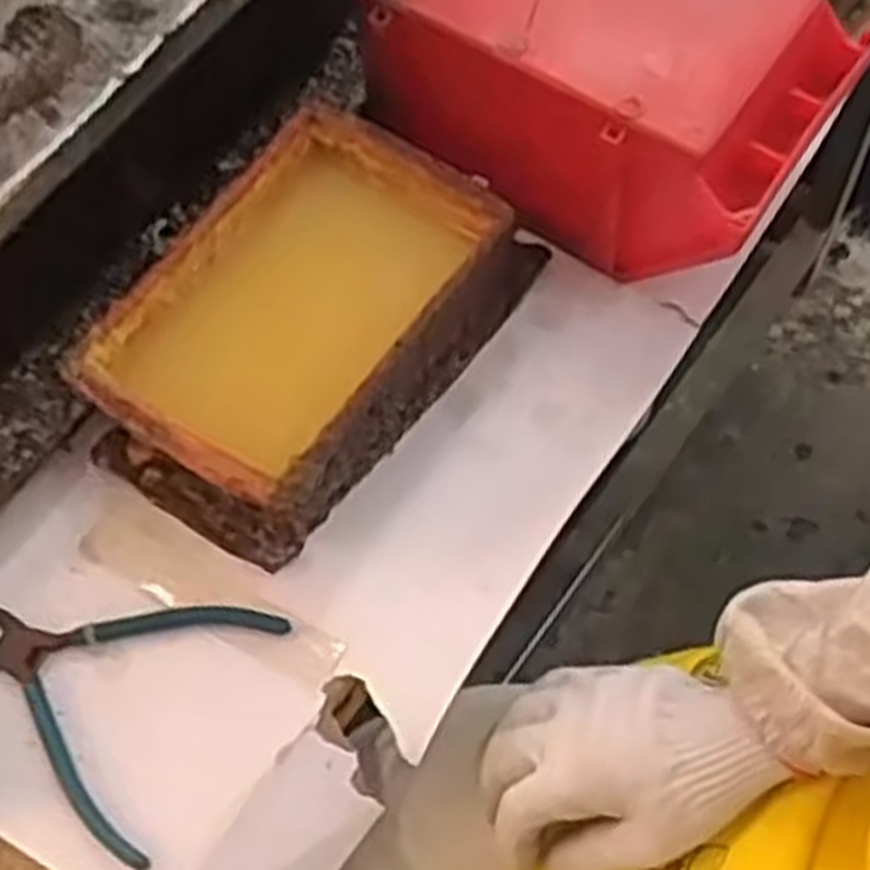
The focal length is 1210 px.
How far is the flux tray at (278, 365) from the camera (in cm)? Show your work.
Opposite edges: (440, 161), (143, 495)
Actual span ≈ 22.8 cm
Span in the image = √((440 − 143)² + (495 − 161)²) = 447 px
Distance = focal length × actual span / span in the image = 1210 × 22.8 / 447 = 61.7 cm
